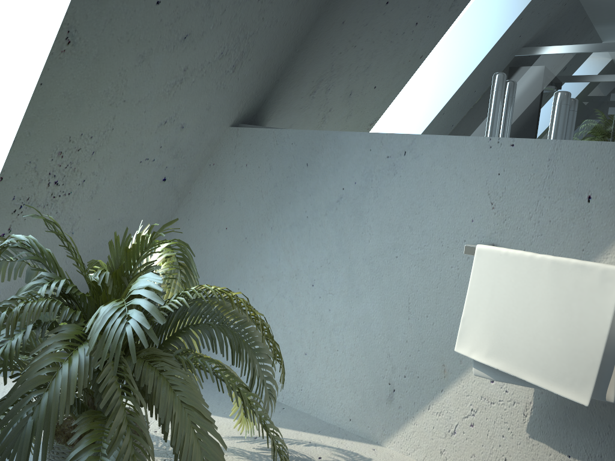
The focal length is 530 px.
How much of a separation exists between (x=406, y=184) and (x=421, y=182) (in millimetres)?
59

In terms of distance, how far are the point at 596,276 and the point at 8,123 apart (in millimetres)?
1997

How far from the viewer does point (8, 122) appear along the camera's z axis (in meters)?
1.92

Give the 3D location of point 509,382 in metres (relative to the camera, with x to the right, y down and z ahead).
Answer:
(0.63, 0.47, 1.65)

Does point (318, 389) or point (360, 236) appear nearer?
point (360, 236)

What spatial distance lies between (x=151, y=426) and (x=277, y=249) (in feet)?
2.92

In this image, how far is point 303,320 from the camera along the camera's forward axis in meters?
2.33

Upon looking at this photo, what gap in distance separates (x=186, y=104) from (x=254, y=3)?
50 centimetres

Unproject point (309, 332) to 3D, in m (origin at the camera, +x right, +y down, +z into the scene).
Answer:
(0.01, 0.44, 2.31)

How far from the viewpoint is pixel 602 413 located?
1.65 metres

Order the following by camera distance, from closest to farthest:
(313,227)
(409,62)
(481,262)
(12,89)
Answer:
(481,262)
(12,89)
(409,62)
(313,227)

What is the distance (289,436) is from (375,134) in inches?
49.0

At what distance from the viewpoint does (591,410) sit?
1669mm

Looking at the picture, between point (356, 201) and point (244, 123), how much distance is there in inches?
31.4

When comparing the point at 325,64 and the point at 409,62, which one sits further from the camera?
the point at 325,64

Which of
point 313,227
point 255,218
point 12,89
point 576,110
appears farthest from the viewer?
point 255,218

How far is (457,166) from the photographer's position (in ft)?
6.24

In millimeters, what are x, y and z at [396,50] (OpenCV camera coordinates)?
(360, -731, 2164)

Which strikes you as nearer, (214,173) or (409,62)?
(409,62)

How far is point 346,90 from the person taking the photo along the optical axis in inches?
90.8

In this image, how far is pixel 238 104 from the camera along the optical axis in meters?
2.49

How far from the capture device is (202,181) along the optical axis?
268 cm

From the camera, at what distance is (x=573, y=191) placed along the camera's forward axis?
1.68 m
